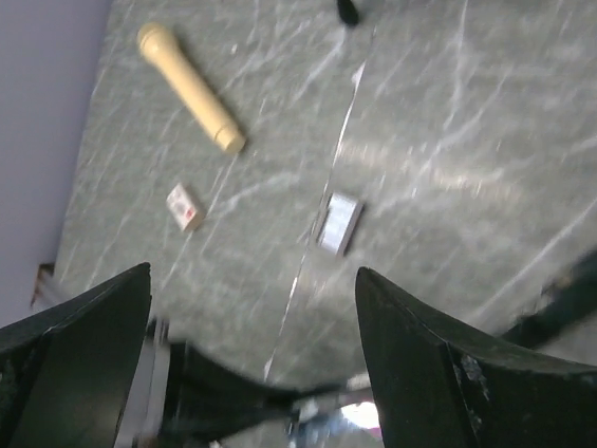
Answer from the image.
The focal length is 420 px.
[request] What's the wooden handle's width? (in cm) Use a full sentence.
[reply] The physical width of the wooden handle comes out to 3 cm.
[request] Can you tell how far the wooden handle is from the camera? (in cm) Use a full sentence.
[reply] Relative to the camera, the wooden handle sits at a depth of 52 cm.
